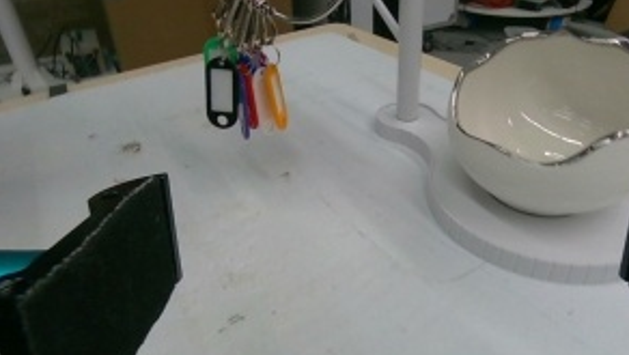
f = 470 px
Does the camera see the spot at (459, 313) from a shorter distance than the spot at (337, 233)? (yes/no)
yes
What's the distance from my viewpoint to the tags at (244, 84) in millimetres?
303 millimeters, roughly.
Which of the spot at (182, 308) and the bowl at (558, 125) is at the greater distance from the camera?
The bowl at (558, 125) is the more distant one.
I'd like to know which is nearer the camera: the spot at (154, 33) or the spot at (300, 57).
Pretty sure it's the spot at (300, 57).
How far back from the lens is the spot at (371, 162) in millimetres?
Maybe 396 millimeters.
